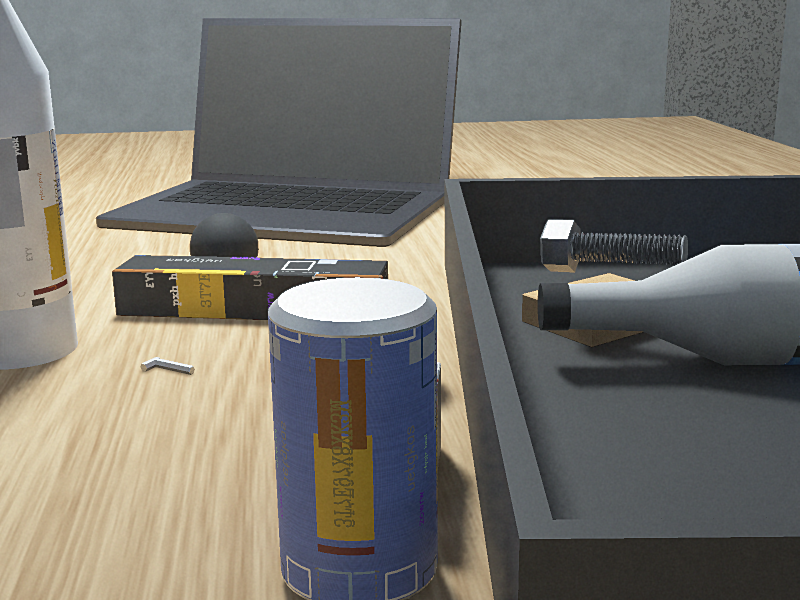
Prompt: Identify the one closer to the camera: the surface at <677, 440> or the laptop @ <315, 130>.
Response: It looks like the surface at <677, 440> is nearer.

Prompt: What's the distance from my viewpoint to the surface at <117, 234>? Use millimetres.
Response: It's about 1038 millimetres away.

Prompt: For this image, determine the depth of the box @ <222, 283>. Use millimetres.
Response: Its depth is about 768 millimetres.

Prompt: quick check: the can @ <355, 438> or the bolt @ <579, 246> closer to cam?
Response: The can, it seems.

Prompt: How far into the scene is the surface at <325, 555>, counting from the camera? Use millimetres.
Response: Approximately 408 millimetres.

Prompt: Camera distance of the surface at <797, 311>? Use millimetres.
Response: 623 millimetres from the camera.

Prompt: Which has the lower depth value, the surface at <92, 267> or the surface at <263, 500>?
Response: The surface at <263, 500> is closest.

